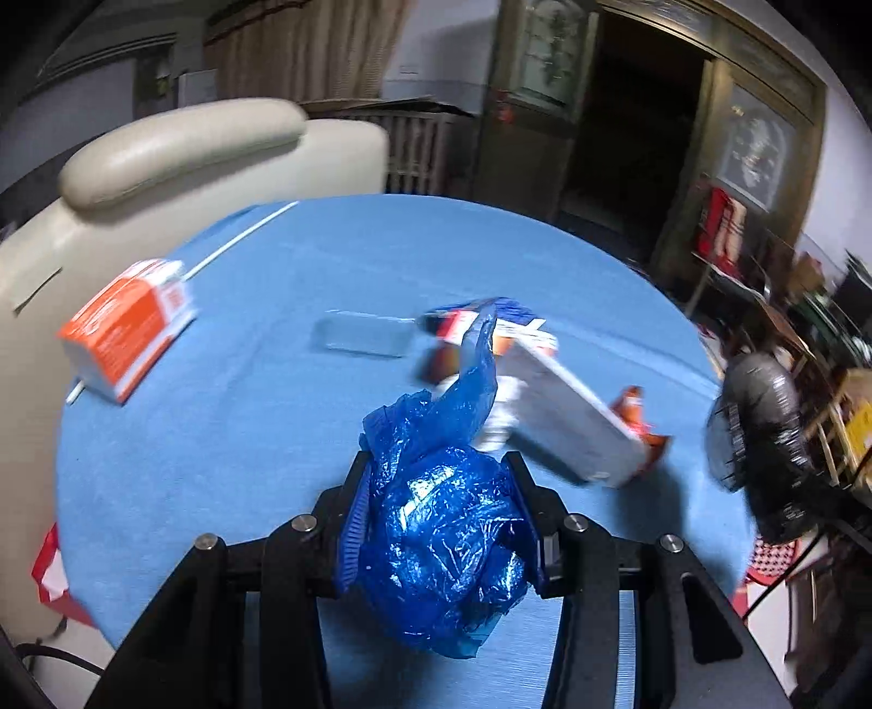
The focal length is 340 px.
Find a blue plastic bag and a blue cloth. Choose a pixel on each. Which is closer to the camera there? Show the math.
Blue plastic bag: pixel (443, 567), depth ≈ 7.4 cm
Blue cloth: pixel (243, 422), depth ≈ 21.5 cm
Depths: 7.4 < 21.5
Closer: blue plastic bag
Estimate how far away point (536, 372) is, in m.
0.20
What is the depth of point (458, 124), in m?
1.67
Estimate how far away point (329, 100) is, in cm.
162.9
